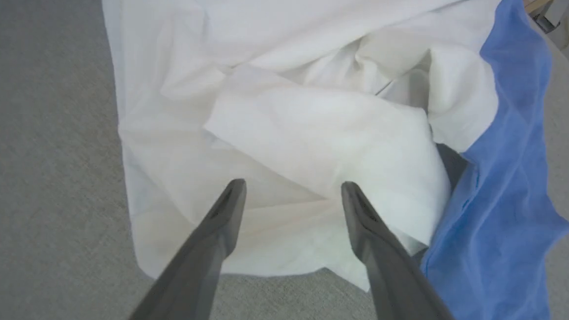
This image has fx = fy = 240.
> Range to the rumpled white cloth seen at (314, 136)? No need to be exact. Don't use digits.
five inches
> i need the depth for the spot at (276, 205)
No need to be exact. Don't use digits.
five inches
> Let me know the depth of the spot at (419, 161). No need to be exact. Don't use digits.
five inches
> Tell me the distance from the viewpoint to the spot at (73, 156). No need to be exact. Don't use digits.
five inches
